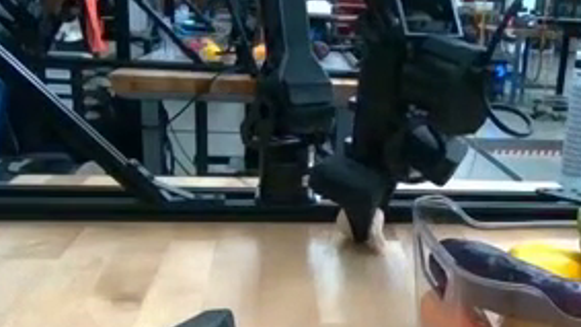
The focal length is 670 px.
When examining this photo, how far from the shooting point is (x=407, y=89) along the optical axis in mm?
572

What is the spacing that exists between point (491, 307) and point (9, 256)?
1.596 ft

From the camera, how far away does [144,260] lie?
658 mm

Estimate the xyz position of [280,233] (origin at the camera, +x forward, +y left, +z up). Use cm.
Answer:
(73.2, 0.8, -7.7)

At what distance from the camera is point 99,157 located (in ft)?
2.492

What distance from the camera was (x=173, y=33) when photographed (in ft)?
7.484

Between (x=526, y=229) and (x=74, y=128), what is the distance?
51.0 cm

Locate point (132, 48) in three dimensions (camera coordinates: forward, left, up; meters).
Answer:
(2.302, 0.489, 0.360)

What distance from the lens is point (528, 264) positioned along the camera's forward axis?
1.318ft

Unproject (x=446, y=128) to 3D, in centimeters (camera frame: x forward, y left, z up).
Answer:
(56.5, -13.5, 3.0)

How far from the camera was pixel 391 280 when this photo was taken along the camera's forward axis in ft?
1.975

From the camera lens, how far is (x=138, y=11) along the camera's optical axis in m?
2.303

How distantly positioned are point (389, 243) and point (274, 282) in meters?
0.158

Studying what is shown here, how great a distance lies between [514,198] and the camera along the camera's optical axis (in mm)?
850

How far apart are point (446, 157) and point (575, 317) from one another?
0.913 feet

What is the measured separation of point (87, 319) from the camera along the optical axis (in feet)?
1.756

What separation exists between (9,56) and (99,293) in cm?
29.5

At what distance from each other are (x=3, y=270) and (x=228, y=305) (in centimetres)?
21.6
